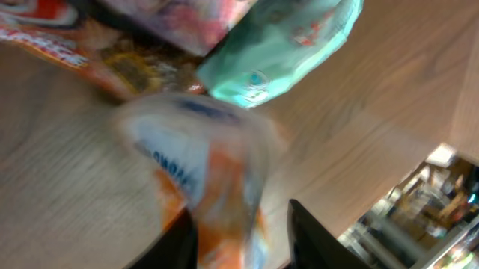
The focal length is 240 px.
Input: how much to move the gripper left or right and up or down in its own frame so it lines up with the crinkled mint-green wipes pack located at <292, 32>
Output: 1.1 in to the right, 2.6 in up
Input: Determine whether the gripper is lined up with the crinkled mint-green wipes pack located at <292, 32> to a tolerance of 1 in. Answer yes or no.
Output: no
